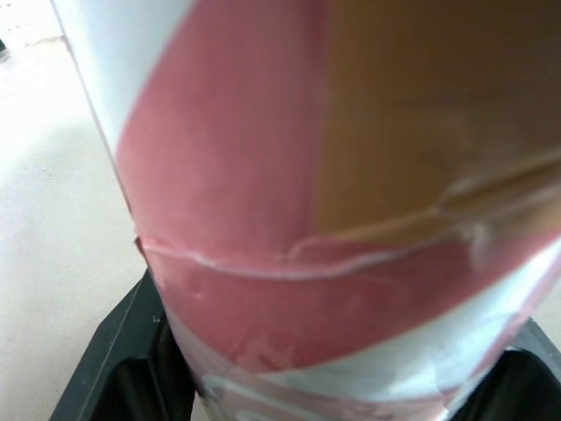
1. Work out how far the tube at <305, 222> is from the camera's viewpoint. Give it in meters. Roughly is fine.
0.05 m.
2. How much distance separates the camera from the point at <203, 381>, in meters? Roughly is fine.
0.07 m.
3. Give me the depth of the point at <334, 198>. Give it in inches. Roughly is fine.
2 in.
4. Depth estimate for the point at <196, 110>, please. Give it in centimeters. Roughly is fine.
5 cm.
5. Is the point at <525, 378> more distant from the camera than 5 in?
No.
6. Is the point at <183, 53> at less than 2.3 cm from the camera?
No.
